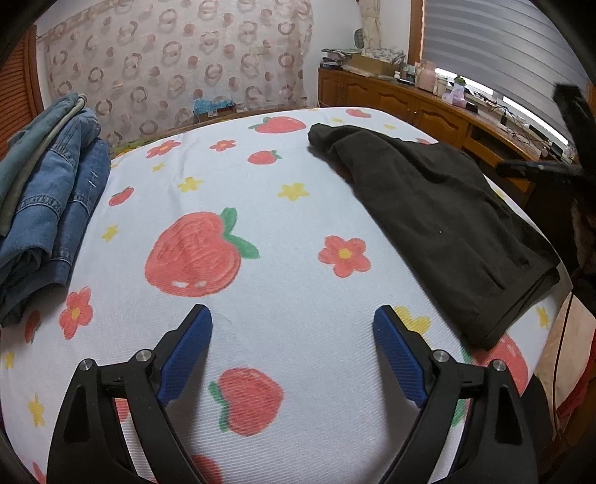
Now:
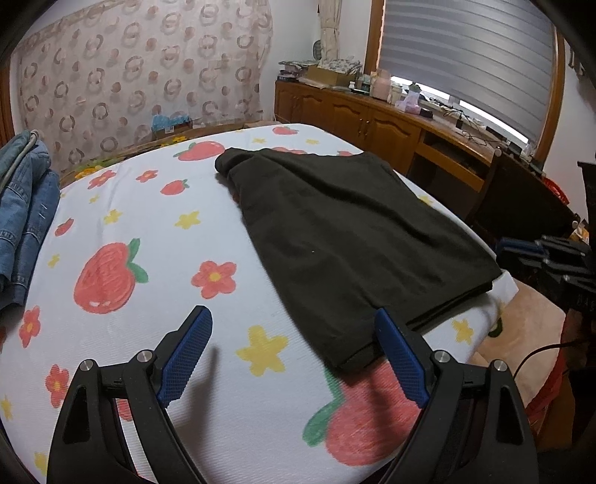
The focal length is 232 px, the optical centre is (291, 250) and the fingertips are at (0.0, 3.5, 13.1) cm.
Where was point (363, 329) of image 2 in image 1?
[495, 306]
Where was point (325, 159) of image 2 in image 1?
[409, 144]
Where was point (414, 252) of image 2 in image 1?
[508, 237]
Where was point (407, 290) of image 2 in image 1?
[513, 271]
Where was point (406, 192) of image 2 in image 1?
[484, 181]
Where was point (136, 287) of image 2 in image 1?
[243, 263]
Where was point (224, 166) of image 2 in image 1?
[323, 140]
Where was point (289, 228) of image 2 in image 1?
[414, 207]
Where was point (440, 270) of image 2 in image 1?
[526, 254]
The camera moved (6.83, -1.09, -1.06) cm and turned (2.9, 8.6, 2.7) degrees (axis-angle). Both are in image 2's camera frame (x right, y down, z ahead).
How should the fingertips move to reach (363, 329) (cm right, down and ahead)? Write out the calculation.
Same point in image 1: (495, 306)
Lens distortion: too large to triangulate
Depth by eye ≈ 11.8 cm
Right of the camera ≈ 4.0 cm
Down from the camera ≈ 4.3 cm
Offset = (right, down, depth) − fingertips = (4.0, 4.3, 11.8) − (0.0, 3.5, 13.1) = (4.0, 0.8, -1.3) cm
Between the fingers? maybe
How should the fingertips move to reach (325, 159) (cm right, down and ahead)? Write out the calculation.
Same point in image 1: (409, 144)
Lens distortion: too large to triangulate
Depth by eye ≈ 26.7 cm
Right of the camera ≈ 4.1 cm
Down from the camera ≈ -11.3 cm
Offset = (right, down, depth) − fingertips = (4.1, -11.3, 26.7) − (0.0, 3.5, 13.1) = (4.1, -14.8, 13.6) cm
Between the fingers? no
